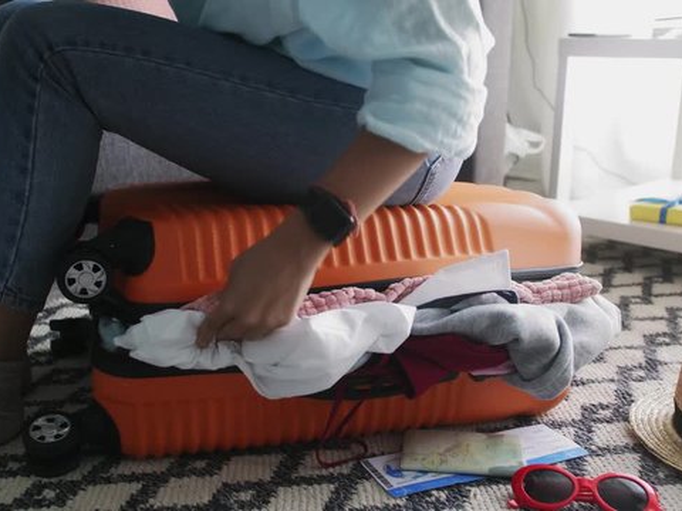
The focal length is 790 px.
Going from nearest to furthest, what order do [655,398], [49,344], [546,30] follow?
1. [655,398]
2. [49,344]
3. [546,30]

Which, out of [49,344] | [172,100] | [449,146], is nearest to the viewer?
[449,146]

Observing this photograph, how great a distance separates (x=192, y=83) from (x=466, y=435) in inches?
16.9

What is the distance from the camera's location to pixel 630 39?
145 cm

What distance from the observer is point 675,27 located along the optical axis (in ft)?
4.89

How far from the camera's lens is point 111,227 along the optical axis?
713 mm

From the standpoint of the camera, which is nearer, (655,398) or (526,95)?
(655,398)

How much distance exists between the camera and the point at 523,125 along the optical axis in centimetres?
214

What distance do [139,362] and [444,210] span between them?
337 mm

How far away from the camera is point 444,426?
2.67ft

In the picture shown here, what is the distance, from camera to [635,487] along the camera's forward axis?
0.68 metres

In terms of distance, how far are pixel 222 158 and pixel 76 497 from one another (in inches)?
12.9

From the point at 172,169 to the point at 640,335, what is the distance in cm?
77

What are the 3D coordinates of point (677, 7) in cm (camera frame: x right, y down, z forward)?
(74, -54, 175)

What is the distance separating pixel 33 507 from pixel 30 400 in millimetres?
217

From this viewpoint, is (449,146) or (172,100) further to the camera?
(172,100)

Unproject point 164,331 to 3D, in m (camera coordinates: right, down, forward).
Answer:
(-0.15, 0.06, 0.65)

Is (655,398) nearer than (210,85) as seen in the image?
No

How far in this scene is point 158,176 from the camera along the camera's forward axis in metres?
1.30

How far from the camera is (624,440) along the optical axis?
0.80m

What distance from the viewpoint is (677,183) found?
1.67 meters

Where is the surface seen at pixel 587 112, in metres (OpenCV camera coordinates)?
(0.62, -0.36, 1.99)

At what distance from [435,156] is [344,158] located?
218mm
